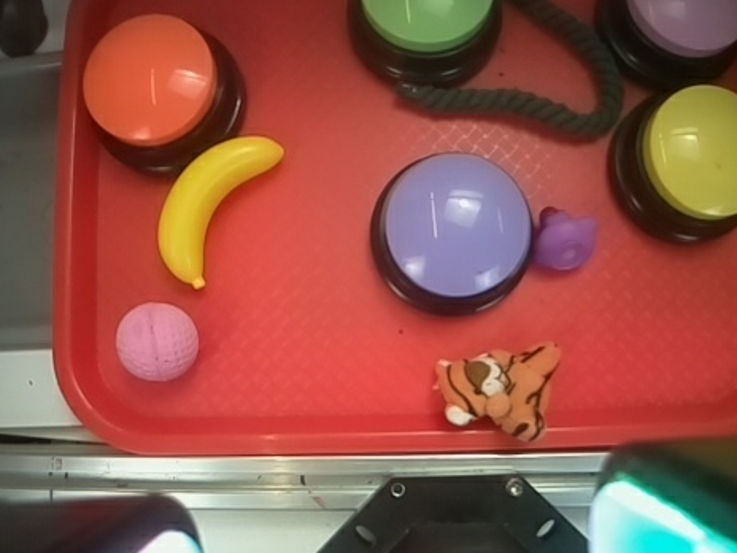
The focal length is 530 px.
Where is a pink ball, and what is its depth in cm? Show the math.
Position in the image: (158, 342)
Edges: (116, 342), (199, 342)
Apparent size = 199 - 116 = 83 px
Actual size ~ 3.9 cm
Depth = focal length * actual size / apparent size = 530 * 3.9 / 83 = 24.9 cm
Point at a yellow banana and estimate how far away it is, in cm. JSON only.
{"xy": [213, 202], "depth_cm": 28.0}
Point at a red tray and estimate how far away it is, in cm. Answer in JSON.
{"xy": [324, 402], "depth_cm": 29.2}
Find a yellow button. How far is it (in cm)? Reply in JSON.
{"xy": [707, 154], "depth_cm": 27.5}
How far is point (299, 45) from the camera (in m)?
0.302
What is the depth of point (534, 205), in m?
0.301
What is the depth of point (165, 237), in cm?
27.2
